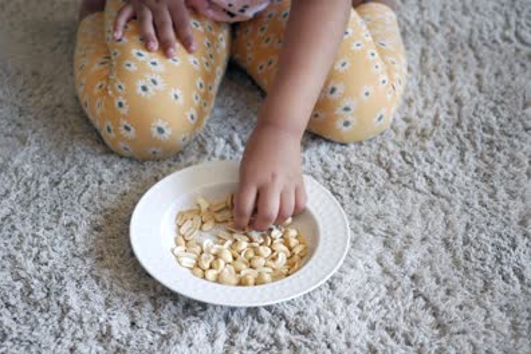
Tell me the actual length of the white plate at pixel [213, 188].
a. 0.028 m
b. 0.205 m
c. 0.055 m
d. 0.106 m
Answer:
b
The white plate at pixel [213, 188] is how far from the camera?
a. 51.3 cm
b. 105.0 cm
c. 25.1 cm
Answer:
b
